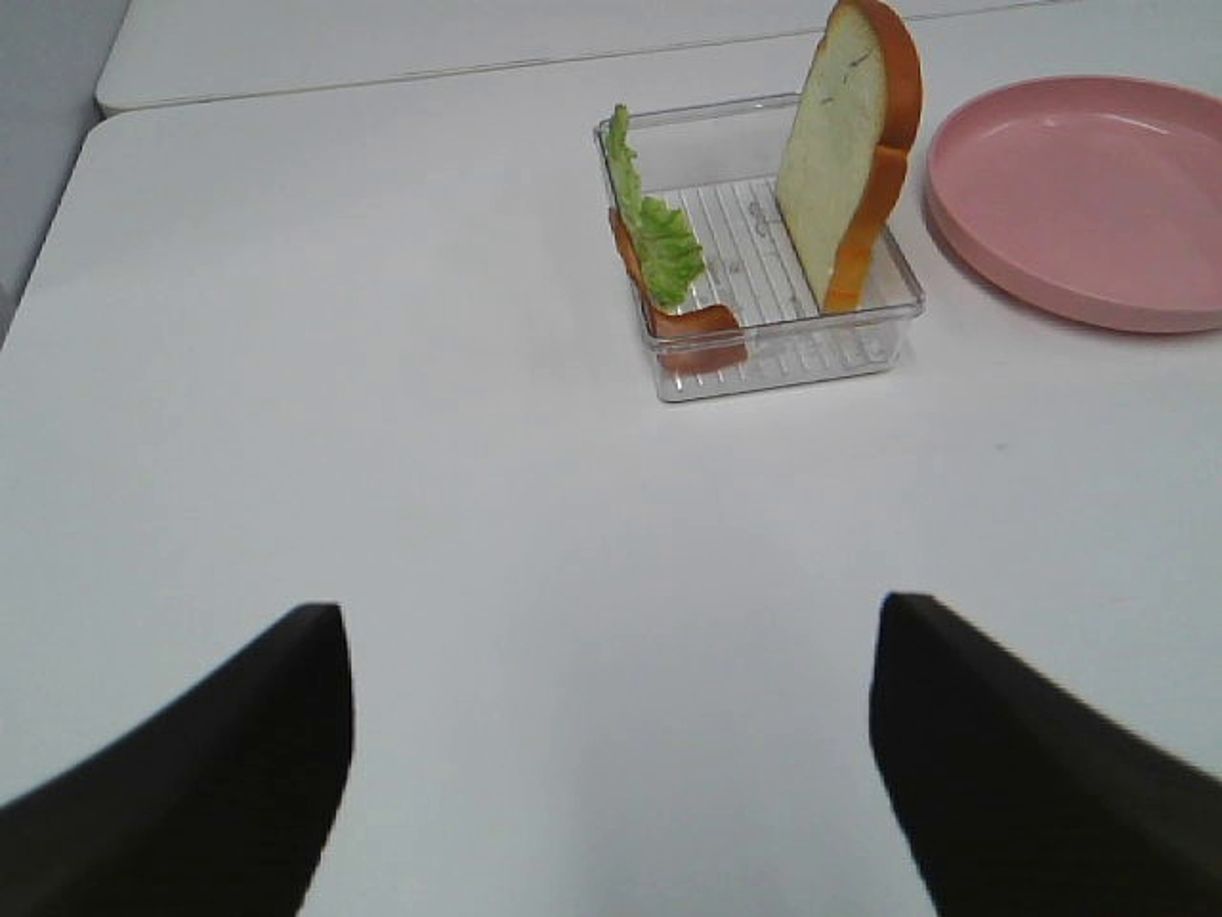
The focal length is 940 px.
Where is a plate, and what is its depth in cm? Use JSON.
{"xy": [1075, 186], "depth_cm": 56.1}
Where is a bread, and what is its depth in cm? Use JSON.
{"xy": [860, 109], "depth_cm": 44.8}
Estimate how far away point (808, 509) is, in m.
0.428
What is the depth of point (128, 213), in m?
0.596
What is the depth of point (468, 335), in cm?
51.2
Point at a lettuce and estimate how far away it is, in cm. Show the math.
Position in the image: (669, 249)
Opposite edges: (613, 115), (686, 296)
Size in the image = √((686 - 613)² + (296 - 115)²) = 195 px
Real size ≈ 10.7 cm
Depth = focal length · real size / size in the image = 940 · 10.7 / 195 = 51.6 cm
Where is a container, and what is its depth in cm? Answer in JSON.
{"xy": [707, 157], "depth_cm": 57.7}
